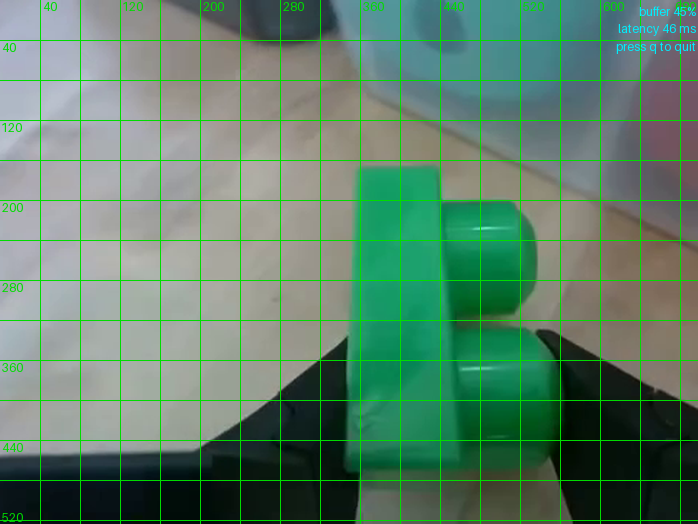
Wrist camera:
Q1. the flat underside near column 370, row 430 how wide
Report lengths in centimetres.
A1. approximately 1.8 cm

